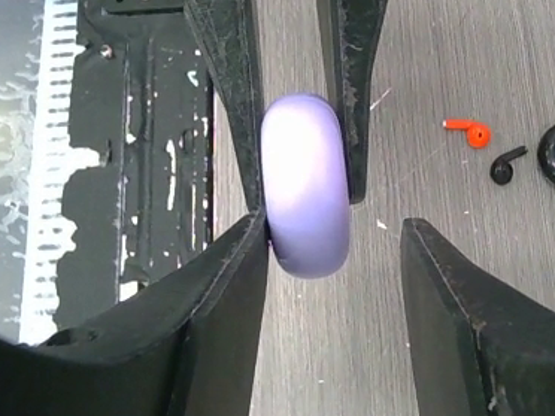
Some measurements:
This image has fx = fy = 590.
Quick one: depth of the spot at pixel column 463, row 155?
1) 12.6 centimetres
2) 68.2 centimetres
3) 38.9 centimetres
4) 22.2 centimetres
3
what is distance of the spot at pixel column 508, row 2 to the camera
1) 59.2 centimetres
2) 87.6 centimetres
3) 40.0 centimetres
3
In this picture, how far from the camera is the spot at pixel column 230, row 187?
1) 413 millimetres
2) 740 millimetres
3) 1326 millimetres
1
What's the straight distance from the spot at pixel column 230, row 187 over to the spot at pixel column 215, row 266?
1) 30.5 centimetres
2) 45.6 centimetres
1
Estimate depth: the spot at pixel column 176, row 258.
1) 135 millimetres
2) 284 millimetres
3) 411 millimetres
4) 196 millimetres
3
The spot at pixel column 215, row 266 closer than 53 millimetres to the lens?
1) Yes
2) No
2
